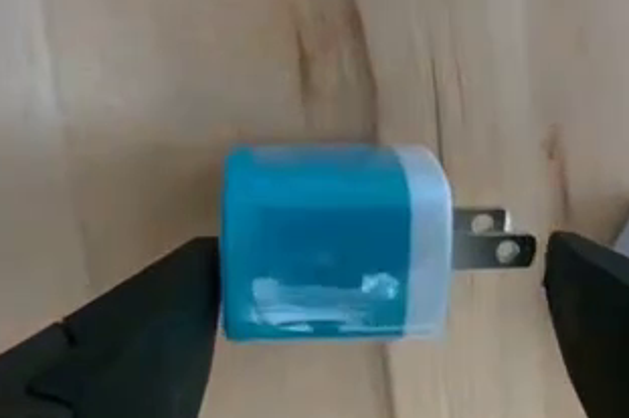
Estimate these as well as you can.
**Question:** Would a 1.6 cm slot accommodate the blue plug-in charger widthwise?
**Answer:** no

